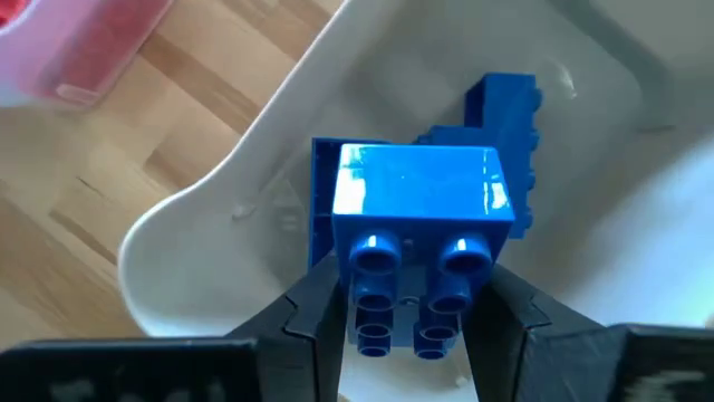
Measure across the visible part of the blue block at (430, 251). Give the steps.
Actual size ≈ 3.2 cm
Edges: (335, 249), (498, 253)
Apparent size = √((498 - 335)² + (253 - 249)²) = 163 px
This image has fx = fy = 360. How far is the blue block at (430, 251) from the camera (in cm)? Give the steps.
Distance = focal length × actual size / apparent size = 360 × 3.2 / 163 = 7.1 cm
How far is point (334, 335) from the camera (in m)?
0.081
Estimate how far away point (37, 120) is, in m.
0.175
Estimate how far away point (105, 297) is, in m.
0.181
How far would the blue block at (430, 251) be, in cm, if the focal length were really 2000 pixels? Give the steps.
Distance = focal length × actual size / apparent size = 2000 × 3.2 / 163 = 39.3 cm
